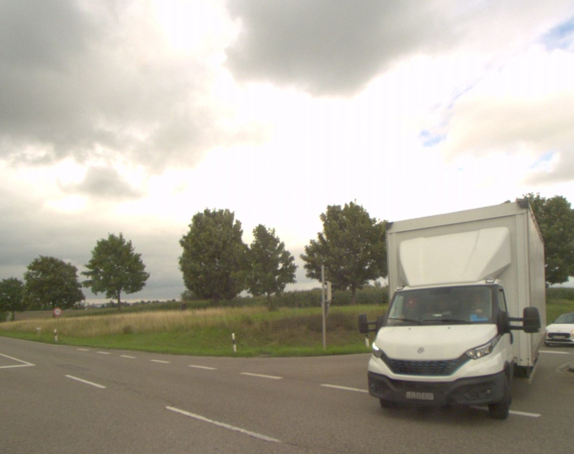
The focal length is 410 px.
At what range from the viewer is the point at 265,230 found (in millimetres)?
28386

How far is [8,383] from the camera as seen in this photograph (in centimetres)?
1044

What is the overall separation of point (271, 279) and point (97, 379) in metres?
17.0

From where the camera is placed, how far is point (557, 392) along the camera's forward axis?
8.40 metres

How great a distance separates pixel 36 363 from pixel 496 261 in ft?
53.2

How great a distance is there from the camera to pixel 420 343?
644cm

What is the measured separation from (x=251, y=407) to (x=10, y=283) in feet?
279

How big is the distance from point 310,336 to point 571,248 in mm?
28698

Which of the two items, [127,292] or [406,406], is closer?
[406,406]

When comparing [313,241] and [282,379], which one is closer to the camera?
[282,379]

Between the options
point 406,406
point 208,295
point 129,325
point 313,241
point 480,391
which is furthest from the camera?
point 208,295

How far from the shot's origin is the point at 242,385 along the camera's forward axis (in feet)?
32.4

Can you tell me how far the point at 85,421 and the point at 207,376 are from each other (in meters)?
5.36

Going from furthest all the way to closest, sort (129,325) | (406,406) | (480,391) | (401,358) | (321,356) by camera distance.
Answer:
(129,325) → (321,356) → (406,406) → (401,358) → (480,391)

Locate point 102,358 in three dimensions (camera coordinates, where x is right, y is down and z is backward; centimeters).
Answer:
(-805, 562, -1714)

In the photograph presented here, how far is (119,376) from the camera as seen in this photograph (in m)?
11.4

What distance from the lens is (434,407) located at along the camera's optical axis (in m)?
5.73

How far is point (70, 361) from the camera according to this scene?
15943mm

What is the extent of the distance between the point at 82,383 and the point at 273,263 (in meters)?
18.4

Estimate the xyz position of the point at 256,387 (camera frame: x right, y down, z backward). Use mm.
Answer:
(-749, 3826, -9413)

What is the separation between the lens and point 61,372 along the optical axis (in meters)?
12.6

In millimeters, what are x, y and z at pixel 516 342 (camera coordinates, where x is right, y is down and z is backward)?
(4235, 2113, -7416)

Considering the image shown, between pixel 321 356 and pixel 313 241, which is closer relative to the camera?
pixel 321 356
